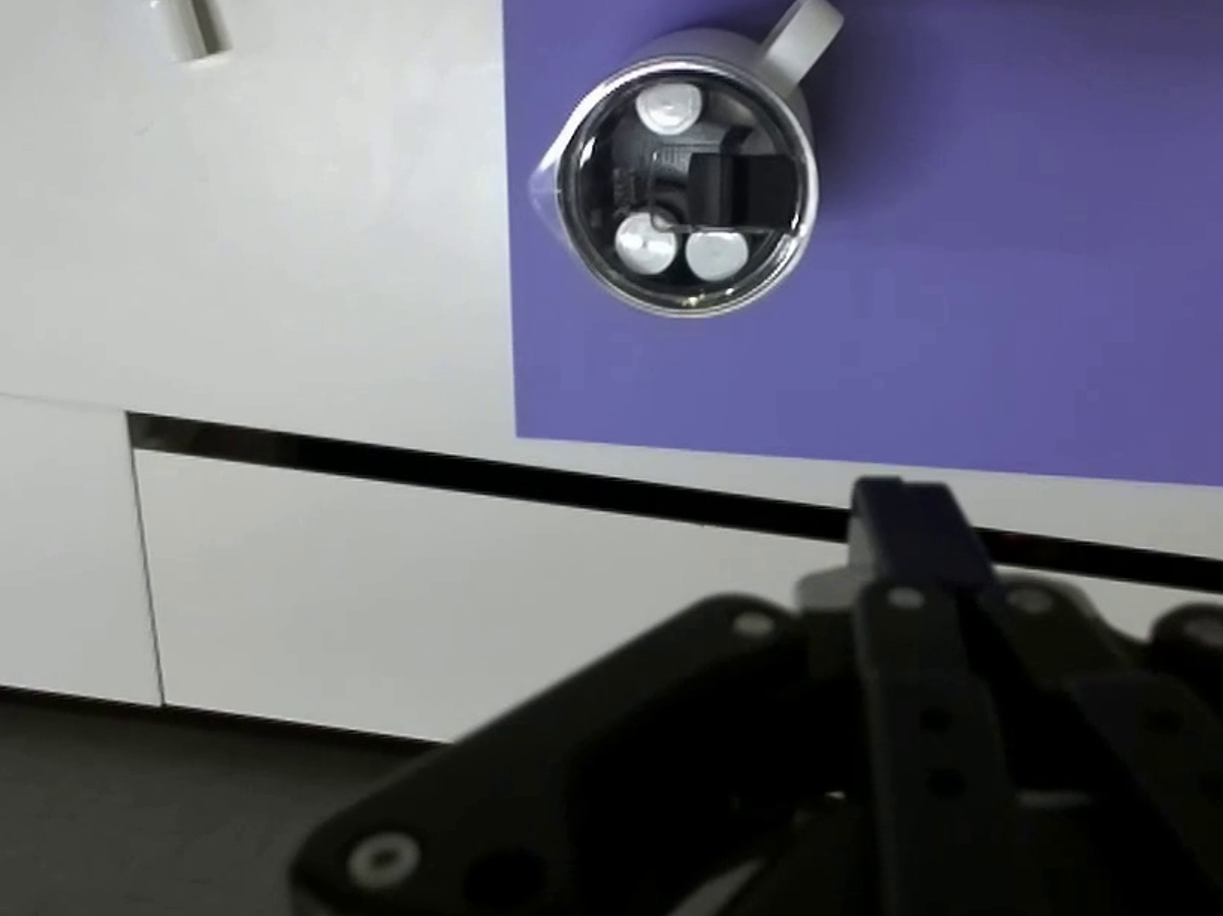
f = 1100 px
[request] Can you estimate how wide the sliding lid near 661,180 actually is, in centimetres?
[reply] 8.0
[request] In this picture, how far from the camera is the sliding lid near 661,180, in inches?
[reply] 14.3
